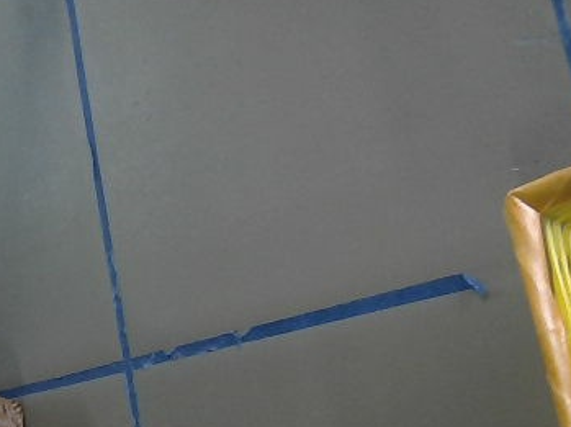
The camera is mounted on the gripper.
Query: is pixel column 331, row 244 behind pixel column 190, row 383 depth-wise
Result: No.
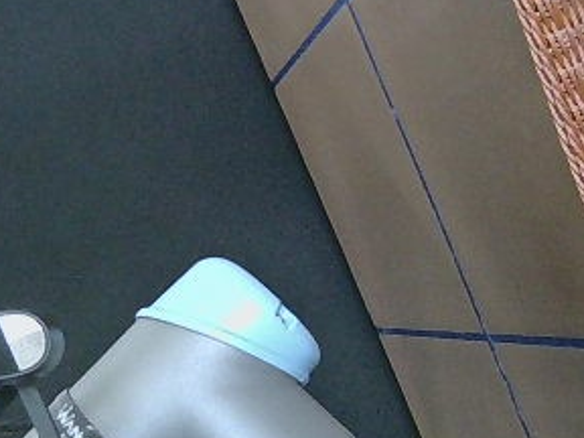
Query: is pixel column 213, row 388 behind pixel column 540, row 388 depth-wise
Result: No.
